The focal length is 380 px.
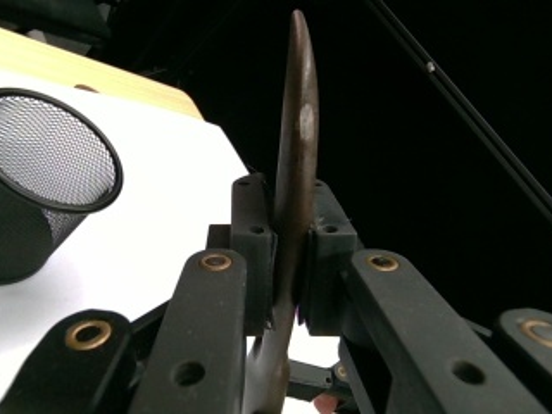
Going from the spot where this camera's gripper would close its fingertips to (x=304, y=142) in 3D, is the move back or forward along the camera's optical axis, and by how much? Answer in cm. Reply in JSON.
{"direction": "back", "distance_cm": 2.9}

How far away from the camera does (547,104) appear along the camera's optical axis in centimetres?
95.4

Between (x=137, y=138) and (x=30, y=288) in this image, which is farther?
(x=137, y=138)

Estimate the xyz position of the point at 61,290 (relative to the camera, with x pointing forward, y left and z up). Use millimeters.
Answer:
(269, 161, -63)

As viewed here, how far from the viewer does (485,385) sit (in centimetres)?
5.0

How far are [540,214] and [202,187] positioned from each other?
89.5cm

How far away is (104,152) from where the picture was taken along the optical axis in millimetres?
250

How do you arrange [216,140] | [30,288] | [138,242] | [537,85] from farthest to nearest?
[537,85] > [216,140] > [138,242] > [30,288]

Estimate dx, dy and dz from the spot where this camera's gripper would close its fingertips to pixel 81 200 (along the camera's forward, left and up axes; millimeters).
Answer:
(130, 133, 12)

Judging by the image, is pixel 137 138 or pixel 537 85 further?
pixel 537 85

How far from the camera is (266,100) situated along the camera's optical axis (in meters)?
1.356

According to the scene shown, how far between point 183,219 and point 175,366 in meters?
0.395

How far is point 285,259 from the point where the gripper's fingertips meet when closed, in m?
0.023

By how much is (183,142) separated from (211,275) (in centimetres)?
49.0

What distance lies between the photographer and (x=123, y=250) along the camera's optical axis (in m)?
0.337

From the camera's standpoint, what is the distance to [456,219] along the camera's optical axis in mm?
1081

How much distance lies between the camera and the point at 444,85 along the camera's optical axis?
3.493ft

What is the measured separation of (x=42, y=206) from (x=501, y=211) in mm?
1105

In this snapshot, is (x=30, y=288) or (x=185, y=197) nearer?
(x=30, y=288)

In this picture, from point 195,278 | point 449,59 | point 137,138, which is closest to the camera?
point 195,278

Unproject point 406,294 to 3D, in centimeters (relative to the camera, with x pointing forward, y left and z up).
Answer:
(6.9, -2.3, -1.6)

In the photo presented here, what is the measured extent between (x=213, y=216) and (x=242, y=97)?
1.009m

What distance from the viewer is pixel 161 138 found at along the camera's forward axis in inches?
19.41

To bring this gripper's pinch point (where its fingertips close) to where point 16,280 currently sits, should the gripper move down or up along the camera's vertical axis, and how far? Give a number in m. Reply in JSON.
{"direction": "down", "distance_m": 0.043}

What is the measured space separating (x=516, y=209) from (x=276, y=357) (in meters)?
1.096

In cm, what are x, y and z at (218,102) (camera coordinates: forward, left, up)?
(145.1, 22.9, 40.8)

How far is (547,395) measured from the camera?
54mm
